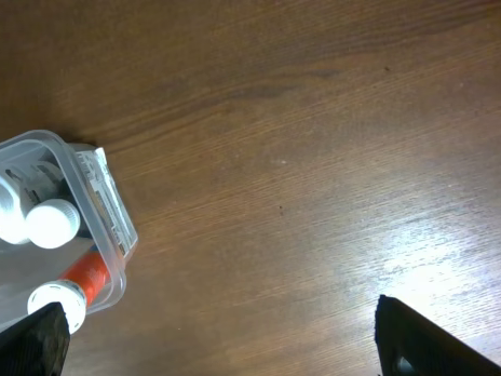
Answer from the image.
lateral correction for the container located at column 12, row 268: left
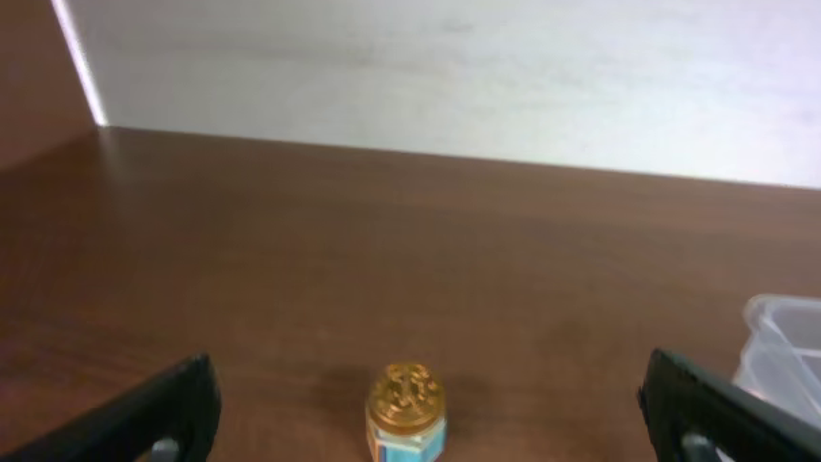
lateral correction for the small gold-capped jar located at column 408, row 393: left
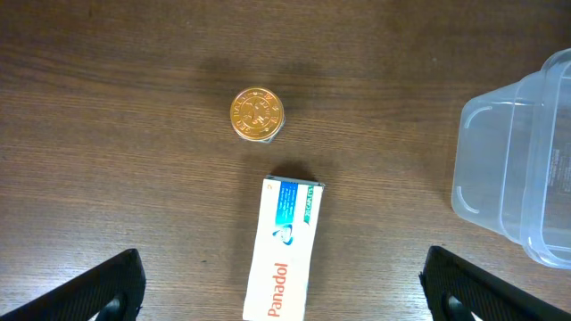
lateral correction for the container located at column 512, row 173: right
